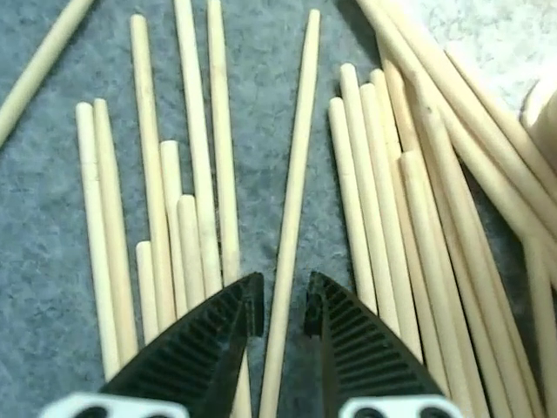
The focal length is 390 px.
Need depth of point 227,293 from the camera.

roughly 0.111 m

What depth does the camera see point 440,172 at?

roughly 0.127 m

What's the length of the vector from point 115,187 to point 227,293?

roughly 0.052 m

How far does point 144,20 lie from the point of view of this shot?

roughly 0.135 m

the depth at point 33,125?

roughly 0.133 m

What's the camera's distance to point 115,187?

roughly 0.127 m

